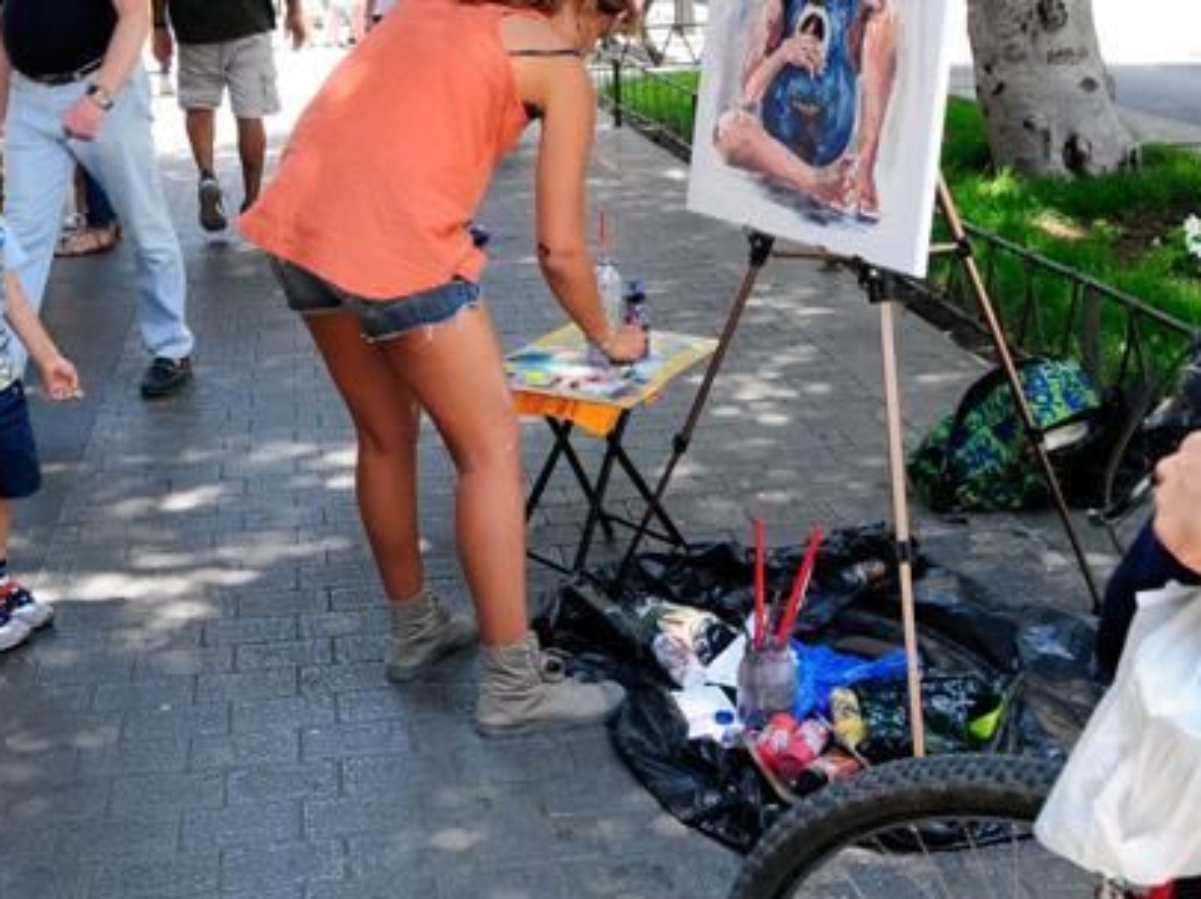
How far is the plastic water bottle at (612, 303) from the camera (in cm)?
551.8
